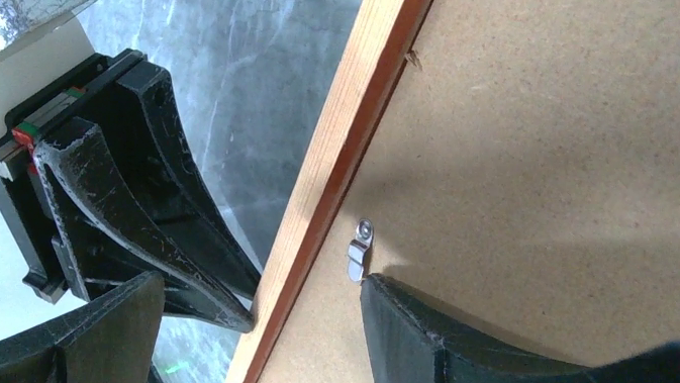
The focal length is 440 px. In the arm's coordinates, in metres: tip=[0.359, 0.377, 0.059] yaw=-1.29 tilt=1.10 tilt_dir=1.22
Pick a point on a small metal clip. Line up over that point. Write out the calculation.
Small metal clip: at (362, 243)
Going straight down, the gripper lands at: (340, 261)
Gap right in the image ≈ 0.011 m
Gap up in the image ≈ 0.010 m
Image right, in the arm's axes = (cos(yaw), sin(yaw)) = (cos(-1.29), sin(-1.29)) = (0.277, -0.961)
Image up, in the arm's axes = (-sin(yaw), cos(yaw)) = (0.961, 0.277)
Move = gap right · image right + gap up · image up = 0.011 · (0.277, -0.961) + 0.010 · (0.961, 0.277) = (0.013, -0.008) m
Goal = tip + move = (0.359, 0.377) + (0.013, -0.008) = (0.372, 0.369) m
Length of the move = √(0.013² + (-0.008)²) = 0.015 m
Lined up already (within 0.02 m)? 0.015 < 0.02, so yes
